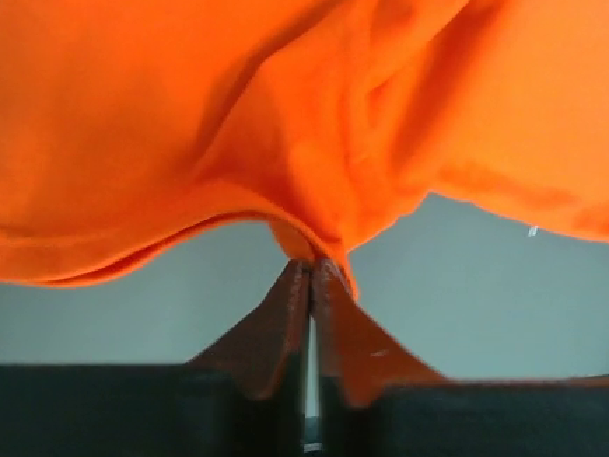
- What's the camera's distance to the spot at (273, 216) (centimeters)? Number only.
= 18.5
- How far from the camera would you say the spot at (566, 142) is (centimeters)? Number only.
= 28.7
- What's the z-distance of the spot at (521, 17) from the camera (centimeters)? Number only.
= 22.9
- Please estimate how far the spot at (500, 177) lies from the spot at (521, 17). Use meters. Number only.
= 0.080
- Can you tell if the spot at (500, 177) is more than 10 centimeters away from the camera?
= yep
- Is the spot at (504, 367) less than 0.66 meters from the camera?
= yep
